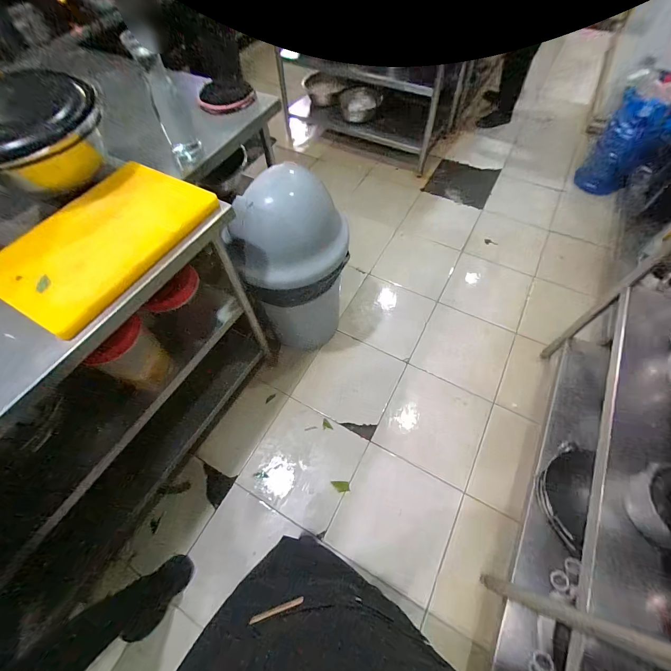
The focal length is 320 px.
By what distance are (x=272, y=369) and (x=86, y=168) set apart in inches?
37.94

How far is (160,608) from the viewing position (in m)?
1.18

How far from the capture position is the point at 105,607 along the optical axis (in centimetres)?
106.2

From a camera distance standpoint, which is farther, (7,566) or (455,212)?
(455,212)

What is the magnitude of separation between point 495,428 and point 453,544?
502mm

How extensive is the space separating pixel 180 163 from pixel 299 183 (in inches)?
15.13

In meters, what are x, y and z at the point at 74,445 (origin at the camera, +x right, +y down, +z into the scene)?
(-0.654, 0.274, 0.797)

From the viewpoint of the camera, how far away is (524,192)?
2.20 metres

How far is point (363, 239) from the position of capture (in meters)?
2.10

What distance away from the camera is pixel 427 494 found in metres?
1.31

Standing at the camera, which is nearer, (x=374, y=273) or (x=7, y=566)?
(x=7, y=566)

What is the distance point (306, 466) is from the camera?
1.38 meters

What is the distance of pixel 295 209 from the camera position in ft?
3.31

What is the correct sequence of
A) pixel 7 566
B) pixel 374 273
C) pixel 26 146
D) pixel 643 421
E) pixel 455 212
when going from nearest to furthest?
pixel 26 146 → pixel 7 566 → pixel 643 421 → pixel 374 273 → pixel 455 212

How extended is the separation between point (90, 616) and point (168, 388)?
79.8cm

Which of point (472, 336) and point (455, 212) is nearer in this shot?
point (472, 336)

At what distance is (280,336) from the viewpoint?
151.5cm

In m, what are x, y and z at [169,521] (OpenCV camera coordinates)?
(-0.678, 0.760, 1.302)

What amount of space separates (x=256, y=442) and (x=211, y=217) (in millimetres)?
1000

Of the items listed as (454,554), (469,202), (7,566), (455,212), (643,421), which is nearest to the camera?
(7,566)

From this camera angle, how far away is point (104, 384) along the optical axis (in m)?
0.78

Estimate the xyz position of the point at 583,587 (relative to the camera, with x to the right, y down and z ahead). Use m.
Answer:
(0.538, 0.547, 0.691)

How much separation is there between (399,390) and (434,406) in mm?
168
